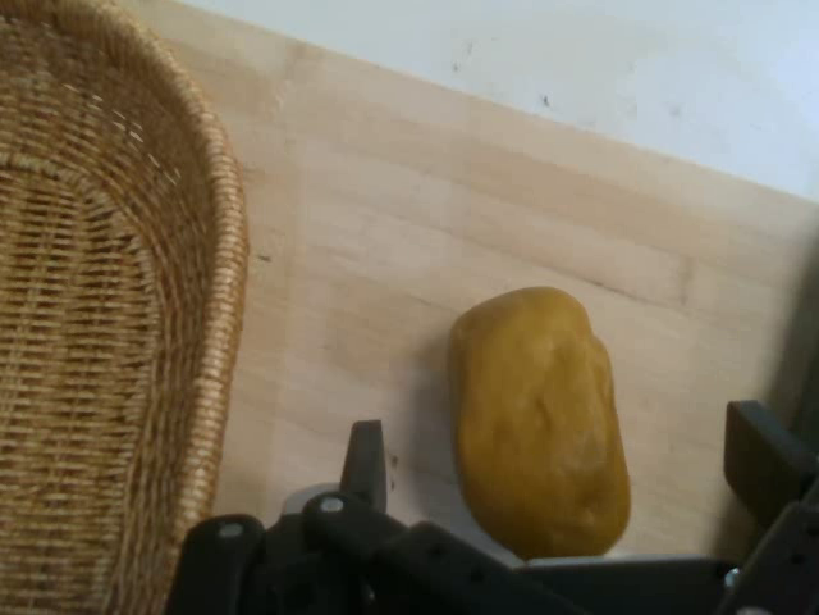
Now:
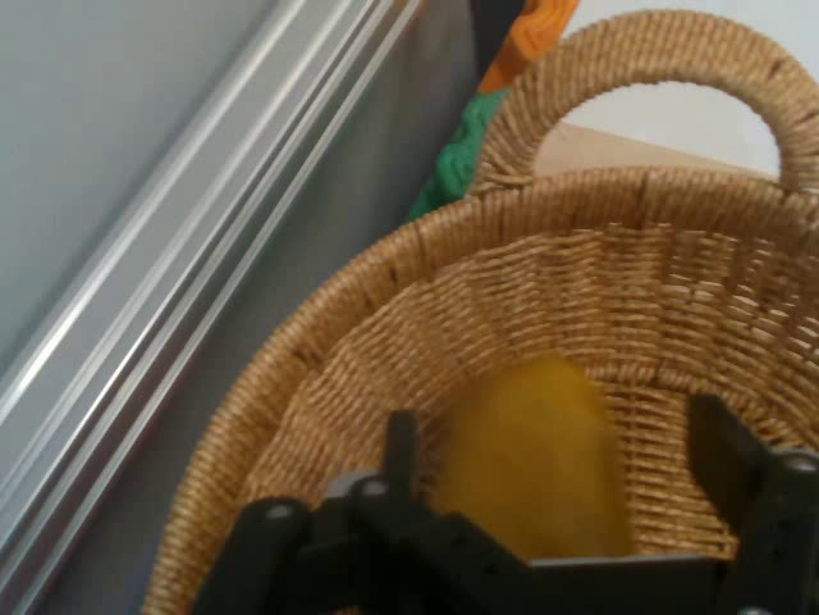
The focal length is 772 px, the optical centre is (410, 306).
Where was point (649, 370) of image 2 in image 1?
[5, 155]
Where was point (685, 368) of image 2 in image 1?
[34, 152]
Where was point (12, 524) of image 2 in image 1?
out of view
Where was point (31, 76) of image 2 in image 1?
out of view
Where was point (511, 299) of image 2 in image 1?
out of view
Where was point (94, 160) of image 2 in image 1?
out of view
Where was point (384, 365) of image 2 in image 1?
out of view
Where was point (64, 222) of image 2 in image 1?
out of view
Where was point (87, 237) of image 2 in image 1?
out of view
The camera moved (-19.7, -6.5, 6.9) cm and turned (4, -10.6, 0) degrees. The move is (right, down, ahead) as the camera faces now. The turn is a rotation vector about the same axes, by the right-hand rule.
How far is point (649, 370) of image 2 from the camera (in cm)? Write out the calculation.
In image 1: (5, 155)
Lens distortion: small
With the camera's turn undone = (5, 155) rotated by (-4, 10.6, 0) degrees = (176, 219)
Parallax in x = 176 - 649 = -473 px
Pixels from centre = 176 - 410 = -234 px
Depth = (focal length * move right - pixels from centre * move ahead) / parallax = (772 * (-19.7) - (-234) * 6.9) / (-473) = (-15208.4 - (-1614.6)) / (-473) = -13593.8 / (-473) = 28.7 cm
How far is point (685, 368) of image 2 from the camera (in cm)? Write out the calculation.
In image 1: (34, 152)
Lens distortion: small
With the camera's turn undone = (34, 152) rotated by (-4, 10.6, 0) degrees = (201, 216)
Parallax in x = 201 - 685 = -484 px
Pixels from centre = 201 - 410 = -209 px
Depth = (focal length * move right - pixels from centre * move ahead) / parallax = (772 * (-19.7) - (-209) * 6.9) / (-484) = (-15208.4 - (-1442.1)) / (-484) = -13766.3 / (-484) = 28.4 cm
